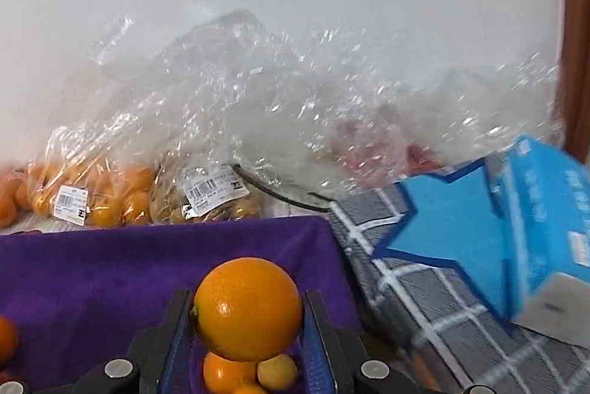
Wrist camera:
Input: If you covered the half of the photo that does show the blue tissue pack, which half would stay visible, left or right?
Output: Left
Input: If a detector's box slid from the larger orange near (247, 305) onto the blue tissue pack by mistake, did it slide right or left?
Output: Right
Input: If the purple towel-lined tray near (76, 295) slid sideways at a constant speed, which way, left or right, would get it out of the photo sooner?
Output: Left
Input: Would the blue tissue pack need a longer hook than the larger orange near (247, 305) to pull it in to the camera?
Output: Yes
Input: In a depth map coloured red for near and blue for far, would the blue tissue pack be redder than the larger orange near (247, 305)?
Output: No
